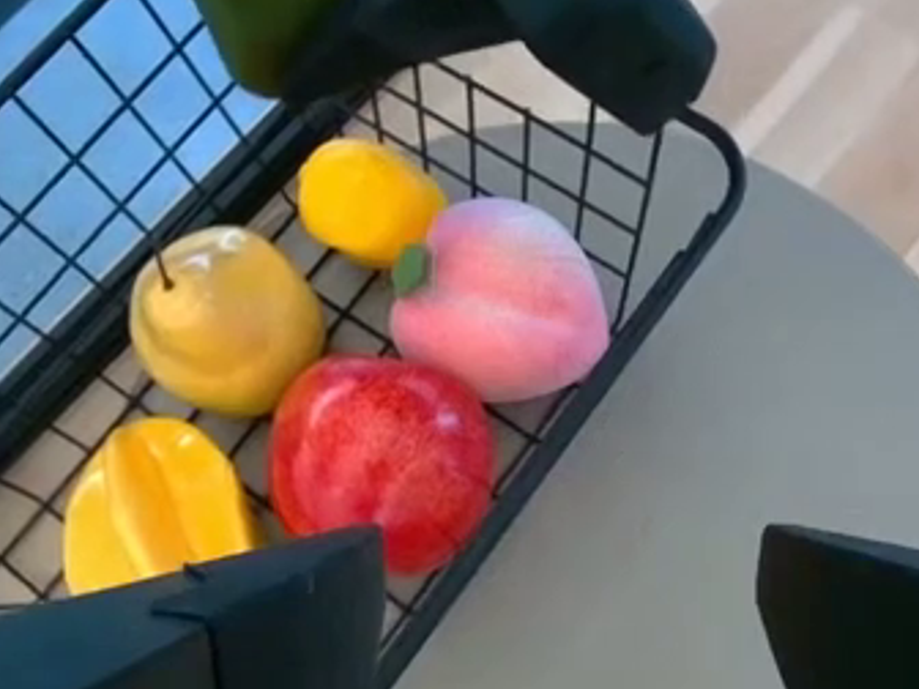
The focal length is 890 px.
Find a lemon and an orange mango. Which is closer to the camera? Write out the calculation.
Lemon: at (365, 195), depth ≈ 36.3 cm
Orange mango: at (162, 507), depth ≈ 32.3 cm
Compare the depths: 32.3 < 36.3
Answer: orange mango
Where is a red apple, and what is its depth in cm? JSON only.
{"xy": [381, 452], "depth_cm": 30.1}
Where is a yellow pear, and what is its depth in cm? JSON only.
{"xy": [222, 318], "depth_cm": 32.3}
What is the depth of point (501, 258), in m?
0.31
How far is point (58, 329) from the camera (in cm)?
39.0
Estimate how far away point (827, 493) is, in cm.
35.1
